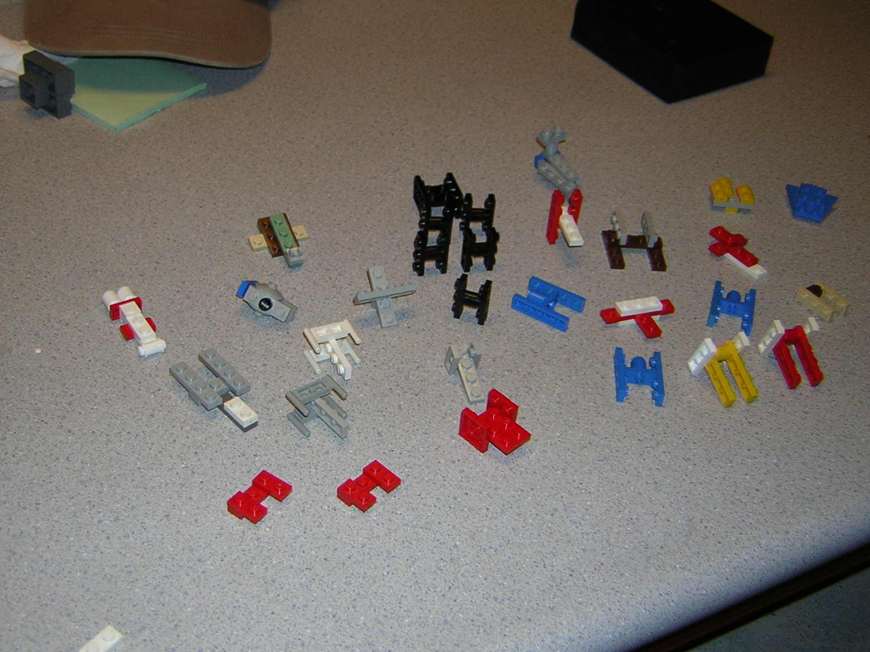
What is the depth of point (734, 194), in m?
0.731
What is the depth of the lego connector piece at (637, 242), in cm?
67.6
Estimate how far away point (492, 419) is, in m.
0.545
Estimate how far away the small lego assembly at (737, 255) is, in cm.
67.9
